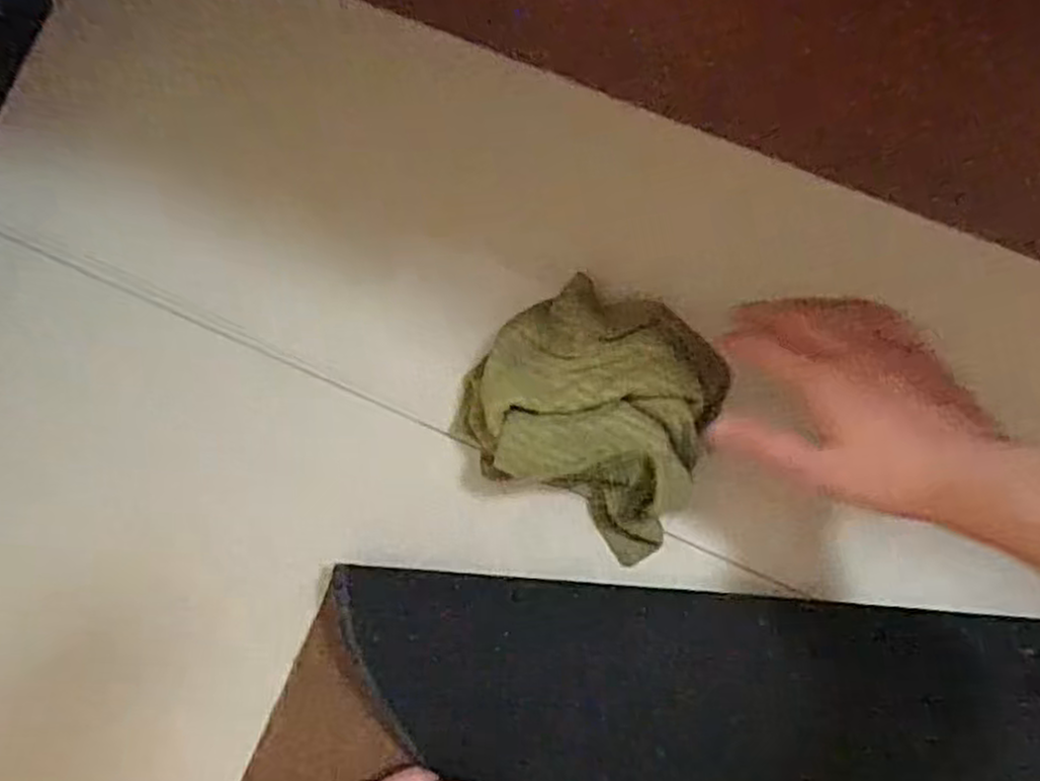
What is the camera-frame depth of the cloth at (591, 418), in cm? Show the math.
Edges: (473, 366), (685, 501)
Actual span parallel to the image plane: about 14.9 cm
Span in pixels = sqrt((685 - 473)^2 + (501 - 366)^2) = 251 px
Focal length: about 780 px
Distance = focal length * actual span / span in pixels = 780 * 14.9 / 251 = 46.3 cm
